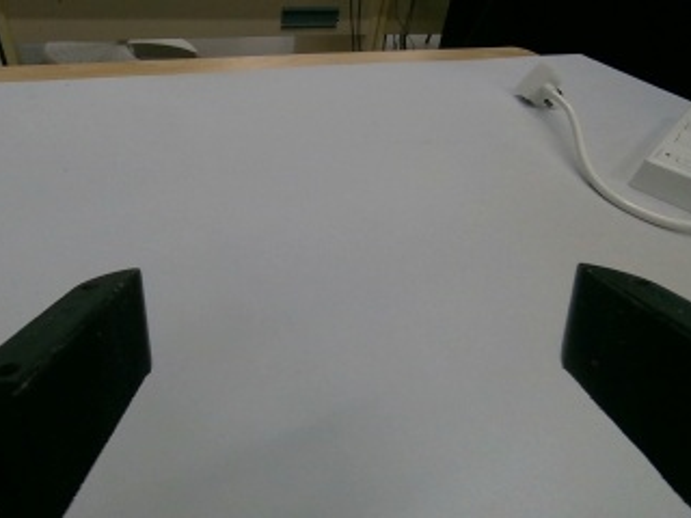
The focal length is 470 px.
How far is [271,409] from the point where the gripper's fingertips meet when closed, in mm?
93

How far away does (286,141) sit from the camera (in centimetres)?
35.8

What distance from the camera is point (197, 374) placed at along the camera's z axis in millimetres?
191

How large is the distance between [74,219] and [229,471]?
0.563 feet

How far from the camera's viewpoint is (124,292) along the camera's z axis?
8.1 cm

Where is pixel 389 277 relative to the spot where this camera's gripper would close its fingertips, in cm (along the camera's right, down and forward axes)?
(2.4, 0.2, 14.5)

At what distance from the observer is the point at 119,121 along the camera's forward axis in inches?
13.46

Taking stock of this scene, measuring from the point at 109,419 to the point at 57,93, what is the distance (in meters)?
0.380

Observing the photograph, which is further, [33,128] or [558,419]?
[33,128]

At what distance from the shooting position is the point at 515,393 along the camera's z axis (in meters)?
0.213

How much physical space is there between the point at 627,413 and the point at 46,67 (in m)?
0.505

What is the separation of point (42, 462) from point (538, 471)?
18.0 centimetres

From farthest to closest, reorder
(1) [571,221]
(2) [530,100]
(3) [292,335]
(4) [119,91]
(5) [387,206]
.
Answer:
1. (2) [530,100]
2. (4) [119,91]
3. (1) [571,221]
4. (5) [387,206]
5. (3) [292,335]

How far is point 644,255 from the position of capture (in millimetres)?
318

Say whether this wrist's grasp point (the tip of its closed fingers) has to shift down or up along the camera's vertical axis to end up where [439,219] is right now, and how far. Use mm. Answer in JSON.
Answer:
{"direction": "up", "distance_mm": 33}

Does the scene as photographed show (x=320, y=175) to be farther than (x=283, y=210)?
Yes

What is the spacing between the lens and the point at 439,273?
0.881ft

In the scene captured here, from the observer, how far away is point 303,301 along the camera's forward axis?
234 millimetres

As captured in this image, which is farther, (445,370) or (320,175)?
(320,175)

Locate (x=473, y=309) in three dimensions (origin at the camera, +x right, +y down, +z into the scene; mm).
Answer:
(66, 26, 251)

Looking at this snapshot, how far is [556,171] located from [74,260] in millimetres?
355

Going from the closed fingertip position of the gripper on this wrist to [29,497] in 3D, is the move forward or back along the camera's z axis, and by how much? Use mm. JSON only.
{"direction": "back", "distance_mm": 56}

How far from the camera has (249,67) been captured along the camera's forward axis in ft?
1.555

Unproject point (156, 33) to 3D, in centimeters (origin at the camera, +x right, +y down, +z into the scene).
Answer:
(-59.7, -71.4, 143.0)

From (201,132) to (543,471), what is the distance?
304 mm

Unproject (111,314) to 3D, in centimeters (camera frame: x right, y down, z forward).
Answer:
(-4.0, 0.9, 7.7)

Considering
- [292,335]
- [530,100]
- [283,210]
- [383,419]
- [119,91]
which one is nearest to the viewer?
[383,419]
